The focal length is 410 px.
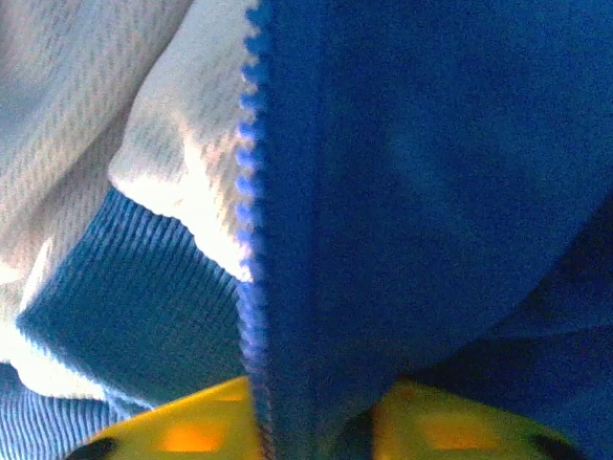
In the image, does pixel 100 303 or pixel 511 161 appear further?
pixel 100 303

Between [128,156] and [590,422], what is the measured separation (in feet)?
0.34

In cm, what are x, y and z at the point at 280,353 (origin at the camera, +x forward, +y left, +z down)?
(6.3, 0.4, 1.9)

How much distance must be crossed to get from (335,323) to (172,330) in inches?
1.51

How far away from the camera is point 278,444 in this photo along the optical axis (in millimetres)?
72

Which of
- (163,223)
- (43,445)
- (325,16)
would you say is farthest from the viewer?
(43,445)

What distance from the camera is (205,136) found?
66mm

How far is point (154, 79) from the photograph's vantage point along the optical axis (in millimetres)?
72

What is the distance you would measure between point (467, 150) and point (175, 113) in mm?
48

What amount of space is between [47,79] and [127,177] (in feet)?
0.09

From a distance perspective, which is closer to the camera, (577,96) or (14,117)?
(577,96)

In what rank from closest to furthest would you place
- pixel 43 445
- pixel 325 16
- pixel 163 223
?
1. pixel 325 16
2. pixel 163 223
3. pixel 43 445

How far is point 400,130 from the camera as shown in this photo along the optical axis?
0.06 meters

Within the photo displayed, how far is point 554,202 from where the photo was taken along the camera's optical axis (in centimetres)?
6.5

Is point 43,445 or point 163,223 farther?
point 43,445

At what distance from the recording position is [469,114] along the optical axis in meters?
0.06

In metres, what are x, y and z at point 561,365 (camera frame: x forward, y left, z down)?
(0.079, -0.051, 0.027)

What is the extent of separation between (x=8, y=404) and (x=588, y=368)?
144 mm

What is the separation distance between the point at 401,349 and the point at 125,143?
0.06m

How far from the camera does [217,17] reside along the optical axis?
66 millimetres

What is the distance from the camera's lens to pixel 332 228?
0.06m

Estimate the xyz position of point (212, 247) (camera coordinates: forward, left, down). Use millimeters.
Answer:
(73, 17, 3)

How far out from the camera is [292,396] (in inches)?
2.65
